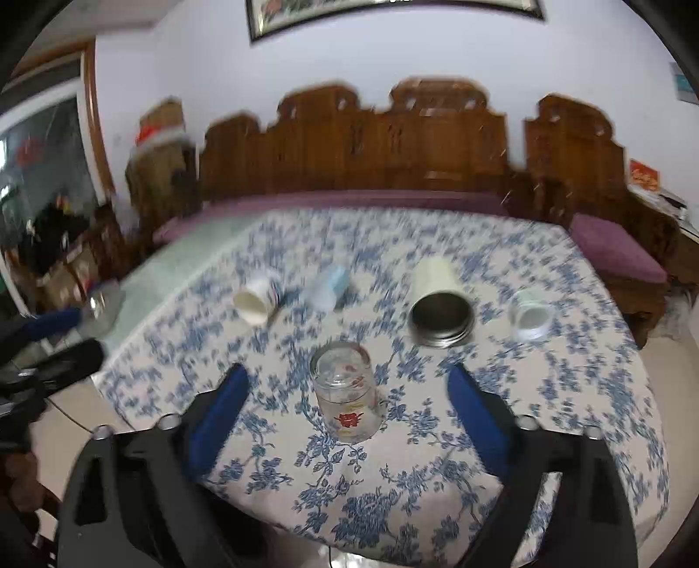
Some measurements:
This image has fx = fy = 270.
Depth to the point at (527,272), please. Answer in a sentence.
The photo places the point at (527,272) at a depth of 46.2 cm.

What depth does the camera see the point at (488,345) at? Answer in a sentence.
Looking through the camera, the point at (488,345) is about 33.9 cm away.

What distance separates the point at (486,368) from the camera? Answer in a sentence.
Seen from the camera, the point at (486,368) lies at a depth of 31.0 cm.

Estimate the true distance between the point at (488,345) and the point at (292,386). Answer in a sentence.
The actual distance between the point at (488,345) and the point at (292,386) is close to 27.5 cm.

Could you estimate how far the point at (198,390) is from the camera? Answer in a sentence.
Along the camera's viewing axis, the point at (198,390) is 33.0 cm out.

